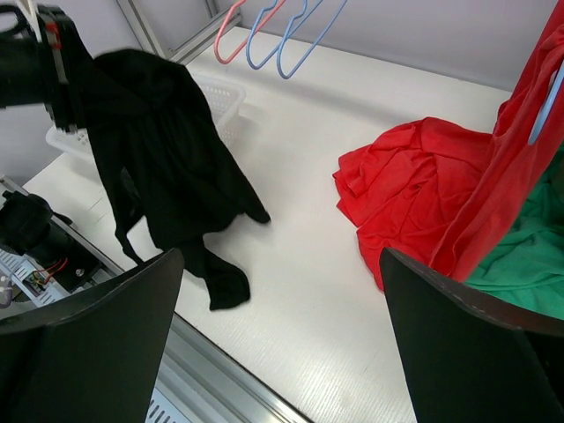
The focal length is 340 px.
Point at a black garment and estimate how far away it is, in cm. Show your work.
Pixel: (167, 169)
Endpoints: (100, 56), (235, 306)
Size in pixels = √((235 − 100)² + (306 − 56)²) = 284 px
True size ≈ 36.6 cm
Distance from the camera = focal length × true size ÷ size in pixels = 340 × 36.6 ÷ 284 = 43.8 cm
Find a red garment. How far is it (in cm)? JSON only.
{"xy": [437, 189], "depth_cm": 53.6}
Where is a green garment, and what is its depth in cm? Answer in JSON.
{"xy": [522, 272], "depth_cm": 43.3}
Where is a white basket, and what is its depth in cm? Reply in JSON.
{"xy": [224, 96], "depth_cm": 68.1}
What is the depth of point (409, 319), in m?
0.117
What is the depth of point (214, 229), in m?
0.484
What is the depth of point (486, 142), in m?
0.601
